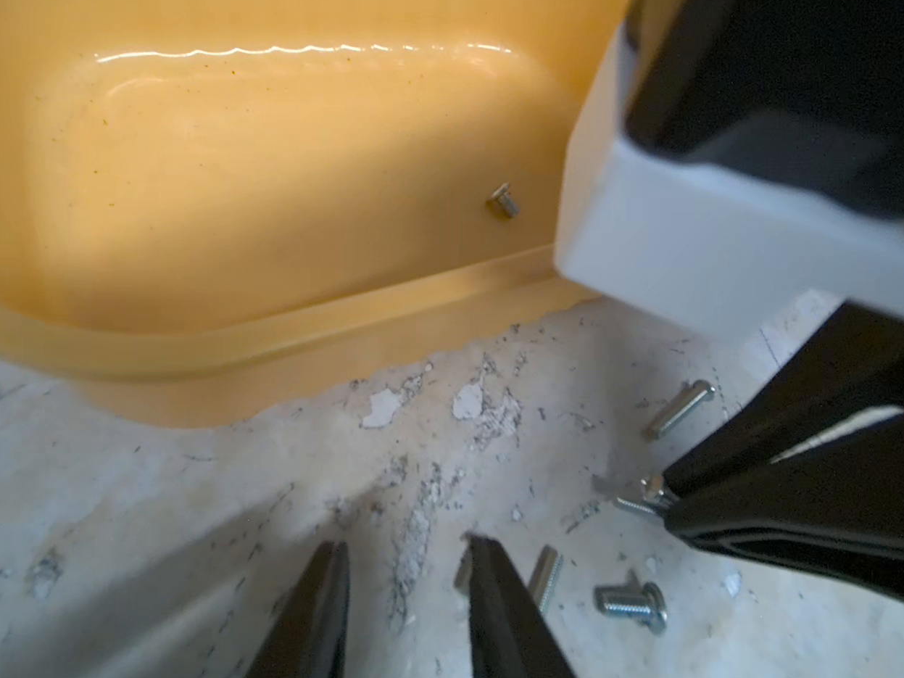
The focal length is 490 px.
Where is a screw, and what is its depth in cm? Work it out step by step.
Pixel: (635, 600)
Edge pixels: (597, 587), (666, 613)
Span in pixels = sqrt((666 - 597)**2 + (613 - 587)**2) = 74 px
Real span ~ 2.0 cm
Depth = focal length * real span / span in pixels = 490 * 2.0 / 74 = 13.2 cm
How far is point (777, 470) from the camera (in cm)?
10.6
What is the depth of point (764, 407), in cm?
11.6
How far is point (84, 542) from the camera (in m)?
0.112
